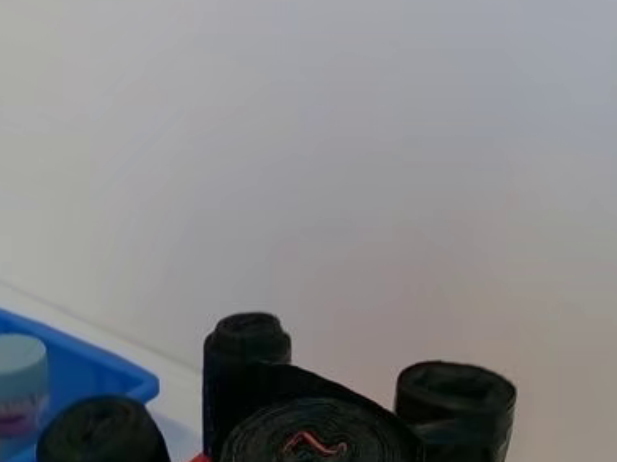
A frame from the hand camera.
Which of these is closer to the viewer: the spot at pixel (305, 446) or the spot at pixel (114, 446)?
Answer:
The spot at pixel (305, 446).
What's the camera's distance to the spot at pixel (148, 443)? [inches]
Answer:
8.0 inches.
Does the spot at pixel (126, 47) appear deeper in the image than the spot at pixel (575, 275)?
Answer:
Yes.
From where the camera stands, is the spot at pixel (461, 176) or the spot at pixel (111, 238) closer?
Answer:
The spot at pixel (461, 176).
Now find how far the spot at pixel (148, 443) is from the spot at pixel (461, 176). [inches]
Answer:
9.8 inches.
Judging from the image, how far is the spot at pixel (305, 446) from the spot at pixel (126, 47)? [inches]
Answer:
17.0 inches.
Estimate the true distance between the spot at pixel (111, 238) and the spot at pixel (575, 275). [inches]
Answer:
15.1 inches.
